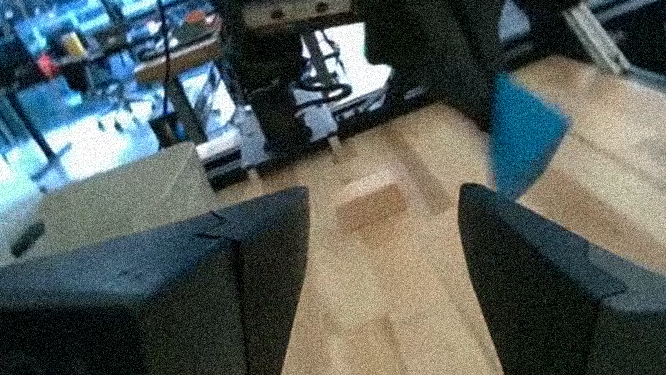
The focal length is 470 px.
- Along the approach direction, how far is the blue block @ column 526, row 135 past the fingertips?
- 5.1 cm
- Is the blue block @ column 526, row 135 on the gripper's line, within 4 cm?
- nope
